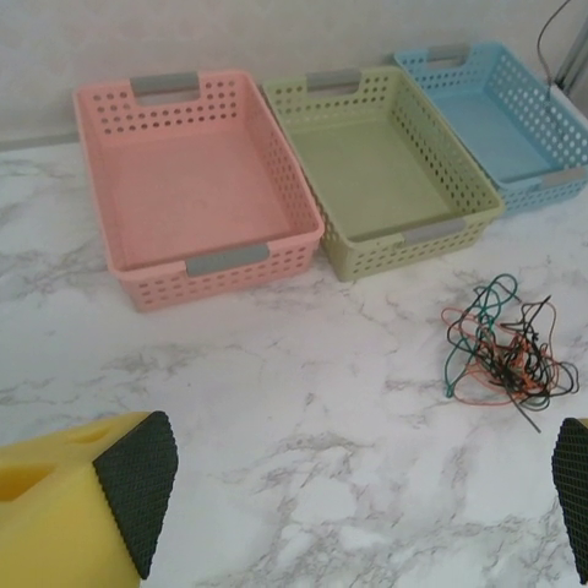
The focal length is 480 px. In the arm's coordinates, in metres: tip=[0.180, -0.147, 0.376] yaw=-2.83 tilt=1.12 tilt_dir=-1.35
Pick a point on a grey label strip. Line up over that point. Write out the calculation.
Grey label strip: pixel (233, 257)
Going straight down, the gripper lands at: (285, 574)
Gap right in the image ≈ -0.081 m
Gap up in the image ≈ 0.256 m
Image right, in the arm's axes = (cos(yaw), sin(yaw)) = (cos(-2.83), sin(-2.83)) = (-0.952, -0.307)
Image up, in the arm's axes = (-sin(yaw), cos(yaw)) = (0.307, -0.952)
Move = gap right × image right + gap up × image up = -0.081 × (-0.952, -0.307) + 0.256 × (0.307, -0.952) = (0.156, -0.219) m
New position = tip + move = (0.180, -0.147) + (0.156, -0.219) = (0.336, -0.366) m
Length of the move = √(0.156² + (-0.219)²) = 0.269 m
Already lined up (within 0.02 m)? 0.269 ≥ 0.02, so no
